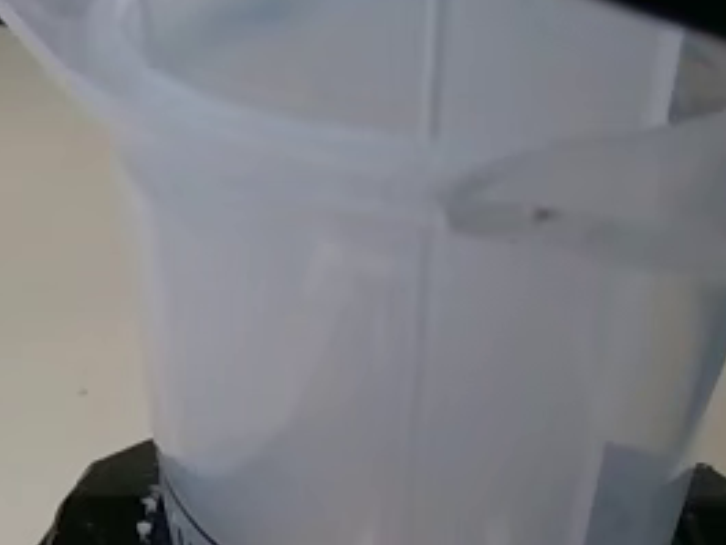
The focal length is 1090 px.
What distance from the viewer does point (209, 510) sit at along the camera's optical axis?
68 millimetres

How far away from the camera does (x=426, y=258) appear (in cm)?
5.8

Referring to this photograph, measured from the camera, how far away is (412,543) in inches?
2.47

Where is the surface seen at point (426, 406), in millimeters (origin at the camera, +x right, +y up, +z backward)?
(3, -7, -60)

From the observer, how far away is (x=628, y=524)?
0.225ft

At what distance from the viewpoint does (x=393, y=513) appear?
0.204 ft

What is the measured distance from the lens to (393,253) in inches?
2.28

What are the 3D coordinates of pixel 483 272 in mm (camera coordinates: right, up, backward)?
(6, 0, -58)

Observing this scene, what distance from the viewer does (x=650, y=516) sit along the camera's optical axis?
7.0cm

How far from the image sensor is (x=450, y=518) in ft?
0.20

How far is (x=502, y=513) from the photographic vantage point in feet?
0.21
